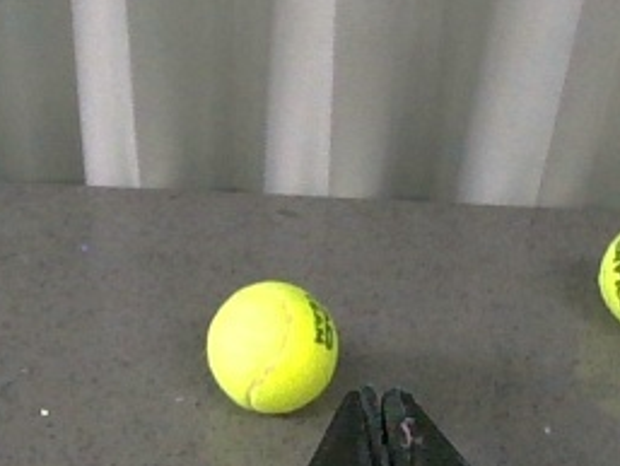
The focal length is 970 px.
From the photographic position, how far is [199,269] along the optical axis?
61.6cm

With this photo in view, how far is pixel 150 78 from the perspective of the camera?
652 millimetres

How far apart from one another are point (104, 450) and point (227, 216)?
239 mm

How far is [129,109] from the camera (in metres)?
0.660

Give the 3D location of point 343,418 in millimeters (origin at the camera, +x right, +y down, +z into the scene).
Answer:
(3, 18, 94)

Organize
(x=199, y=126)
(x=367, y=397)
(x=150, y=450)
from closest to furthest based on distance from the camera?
(x=367, y=397) < (x=150, y=450) < (x=199, y=126)

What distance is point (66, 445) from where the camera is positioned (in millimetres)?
475

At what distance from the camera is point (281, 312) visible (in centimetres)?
47.8

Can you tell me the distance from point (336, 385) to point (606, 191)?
0.319 meters

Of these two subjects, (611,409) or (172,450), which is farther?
(611,409)

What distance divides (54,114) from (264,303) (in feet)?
0.981

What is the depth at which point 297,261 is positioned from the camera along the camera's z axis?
2.082 ft

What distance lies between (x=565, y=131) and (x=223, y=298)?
276 mm

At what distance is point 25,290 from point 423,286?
0.818 ft

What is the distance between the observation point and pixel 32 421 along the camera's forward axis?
1.601ft

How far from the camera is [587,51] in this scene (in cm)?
65.3

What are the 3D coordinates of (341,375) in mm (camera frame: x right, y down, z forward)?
(17, 79, 539)

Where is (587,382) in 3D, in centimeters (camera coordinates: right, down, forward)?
(15.7, 8.5, 55.1)

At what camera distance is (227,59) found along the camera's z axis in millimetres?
671

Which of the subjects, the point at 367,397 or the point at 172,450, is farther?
the point at 172,450

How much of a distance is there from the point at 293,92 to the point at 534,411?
27.6 cm

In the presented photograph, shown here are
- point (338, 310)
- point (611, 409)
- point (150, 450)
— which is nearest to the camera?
point (150, 450)

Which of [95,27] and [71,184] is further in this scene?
[71,184]
